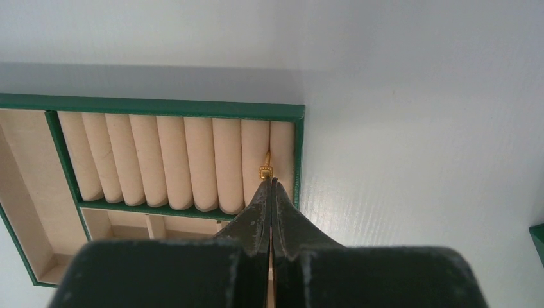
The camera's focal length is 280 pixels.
Seen from the camera, point <298, 121> lies at a depth of 14.1 centimeters.
By my estimate, point <284, 135> is 14.7 centimeters from the camera.
From the viewpoint of this photo, point <335, 226> is 19.0 centimeters away.
The z-distance from the camera to point <316, 194> is 18.2 centimeters.
The Euclidean distance from point <445, 66> to point <316, 194> measures 10.2 centimeters.
In this image, the depth of point <445, 66> is roughly 14.1 centimeters.
The actual distance between point <298, 121> and point <199, 40> is close to 7.1 centimeters.
Point <199, 40> is at a depth of 15.2 centimeters.
